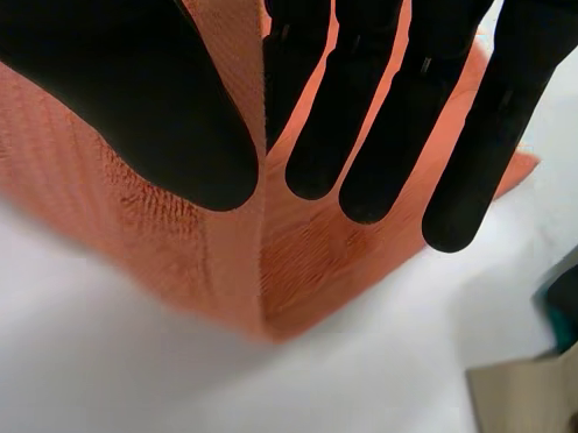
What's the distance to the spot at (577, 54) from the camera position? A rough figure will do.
I'd say 44 centimeters.

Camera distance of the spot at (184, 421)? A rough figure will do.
Looks like 18 centimeters.

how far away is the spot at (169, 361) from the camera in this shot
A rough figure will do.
Depth: 19 centimeters.

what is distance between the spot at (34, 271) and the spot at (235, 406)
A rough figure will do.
Around 10 centimeters, point to point.

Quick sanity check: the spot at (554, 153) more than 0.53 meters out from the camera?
no

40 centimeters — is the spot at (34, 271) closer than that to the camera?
yes

